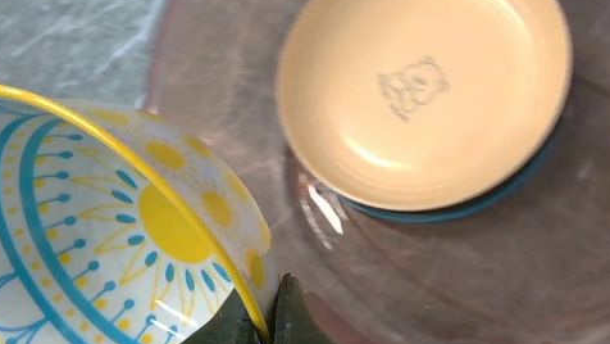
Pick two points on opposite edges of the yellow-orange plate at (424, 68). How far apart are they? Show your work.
Real span ~ 19.9 cm
Opposite edges: (278, 73), (569, 73)
Span in pixels = 569 - 278 = 291 px
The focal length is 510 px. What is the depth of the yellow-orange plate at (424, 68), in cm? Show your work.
Depth = focal length * real span / span in pixels = 510 * 19.9 / 291 = 34.9 cm
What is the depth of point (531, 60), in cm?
33.5
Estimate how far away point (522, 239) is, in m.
0.37
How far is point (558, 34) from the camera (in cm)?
32.1
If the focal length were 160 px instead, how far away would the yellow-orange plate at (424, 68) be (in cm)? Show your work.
Depth = focal length * real span / span in pixels = 160 * 19.9 / 291 = 10.9 cm
